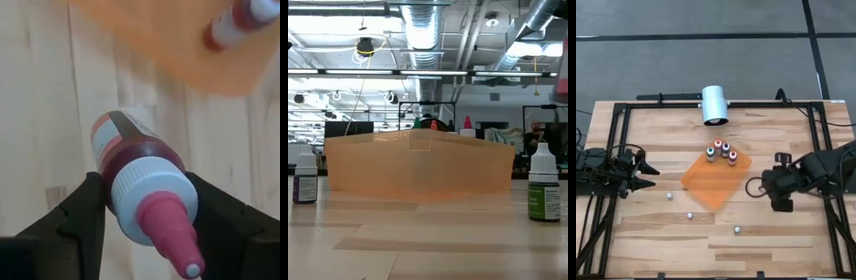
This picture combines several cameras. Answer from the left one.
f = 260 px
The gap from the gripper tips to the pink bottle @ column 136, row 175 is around 2.6 cm.
